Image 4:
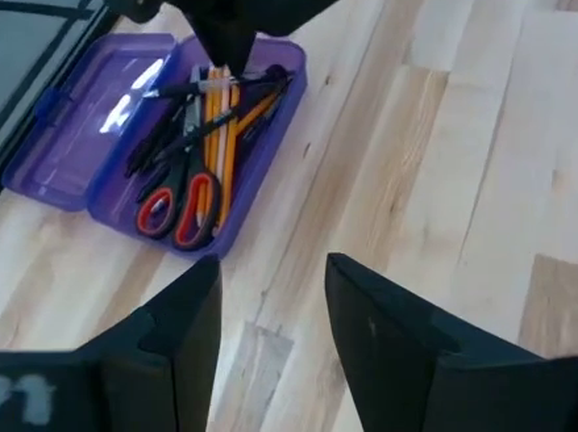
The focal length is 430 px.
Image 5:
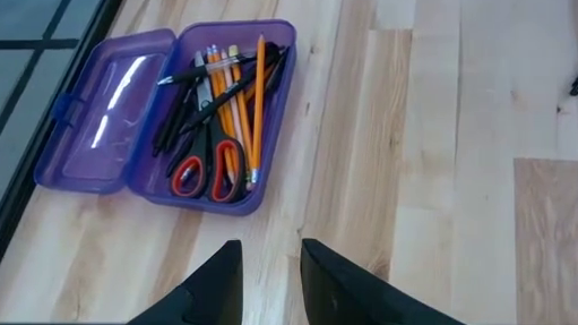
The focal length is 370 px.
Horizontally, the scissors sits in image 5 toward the left.
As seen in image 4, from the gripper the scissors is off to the left.
